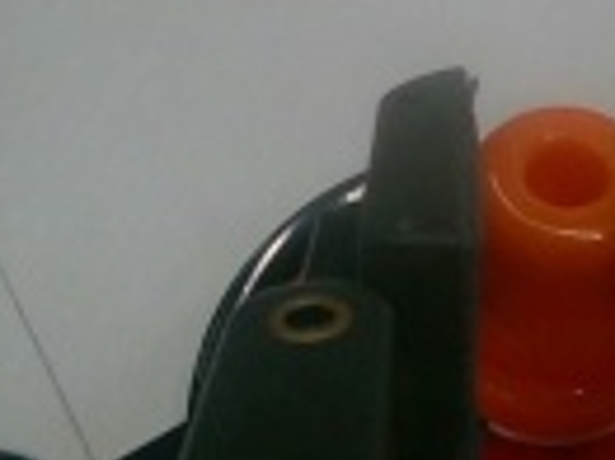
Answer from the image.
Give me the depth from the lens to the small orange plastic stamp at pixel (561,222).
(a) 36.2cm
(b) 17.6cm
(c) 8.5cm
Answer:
c
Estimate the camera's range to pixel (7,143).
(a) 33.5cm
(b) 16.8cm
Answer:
b
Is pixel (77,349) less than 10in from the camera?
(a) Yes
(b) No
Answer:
a
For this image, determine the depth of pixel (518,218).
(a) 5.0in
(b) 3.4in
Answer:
b
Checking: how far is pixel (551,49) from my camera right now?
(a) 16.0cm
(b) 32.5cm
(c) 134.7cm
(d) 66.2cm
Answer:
a
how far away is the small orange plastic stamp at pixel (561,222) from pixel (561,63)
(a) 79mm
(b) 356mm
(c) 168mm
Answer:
a
